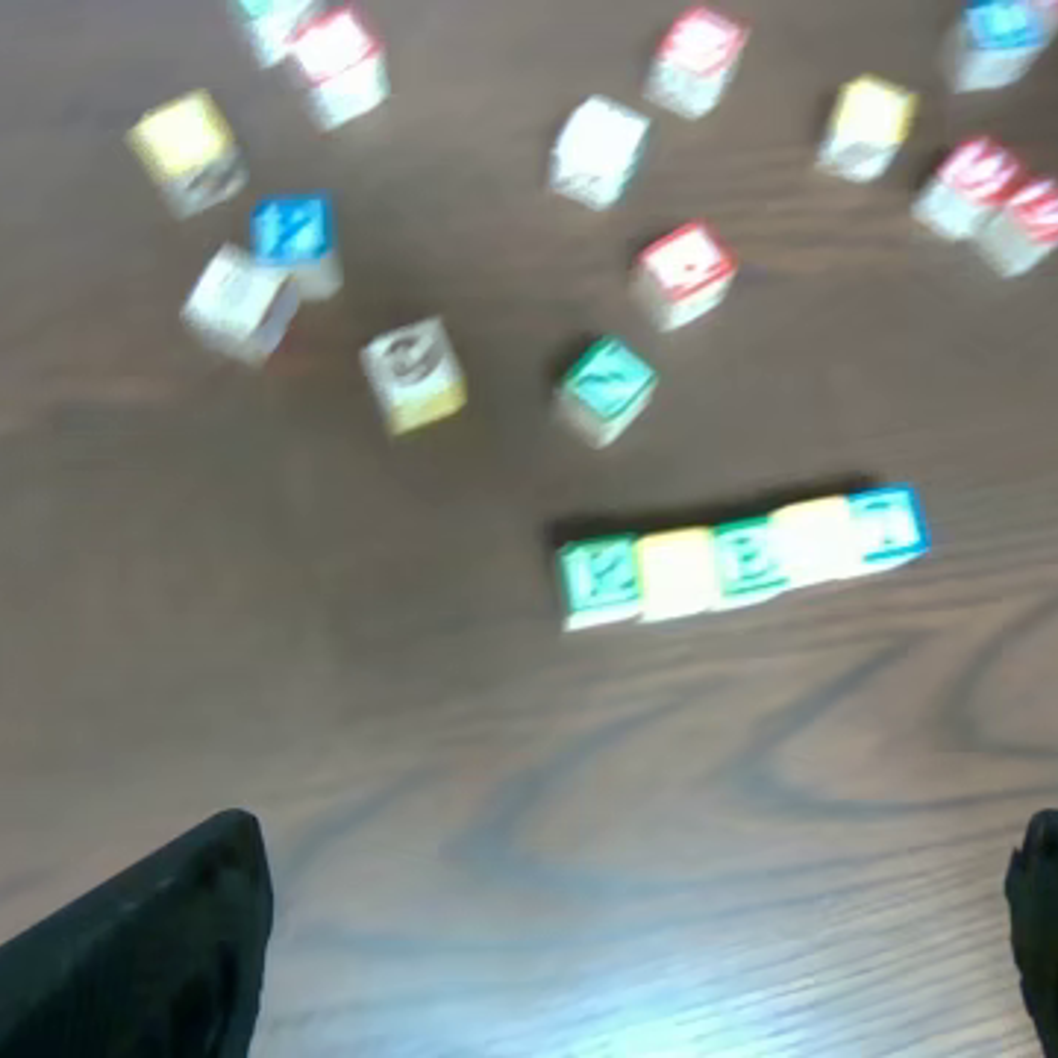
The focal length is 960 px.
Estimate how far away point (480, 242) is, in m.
0.45
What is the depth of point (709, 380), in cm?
44.4
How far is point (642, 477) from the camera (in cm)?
42.8
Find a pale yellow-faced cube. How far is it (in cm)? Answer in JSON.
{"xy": [674, 553], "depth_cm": 38.8}
